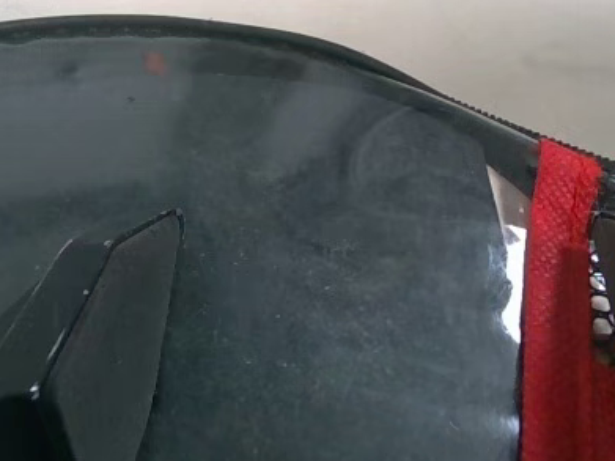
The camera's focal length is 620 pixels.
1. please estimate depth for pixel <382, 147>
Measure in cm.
About 12.1 centimetres
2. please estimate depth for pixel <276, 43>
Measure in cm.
About 13.2 centimetres
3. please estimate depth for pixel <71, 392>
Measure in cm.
About 6.6 centimetres
